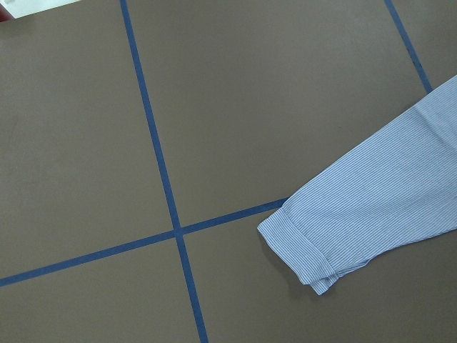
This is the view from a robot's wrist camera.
(1) Actual length of the cuff seen at (x=284, y=239), please.
Solution: Estimated 4.4 inches.
(2) Tell me the distance from the viewpoint to the cuff seen at (x=284, y=239).
Solution: Estimated at 17.0 inches.
(3) The cuff seen at (x=284, y=239): how wide?
Solution: 1.6 inches or so.
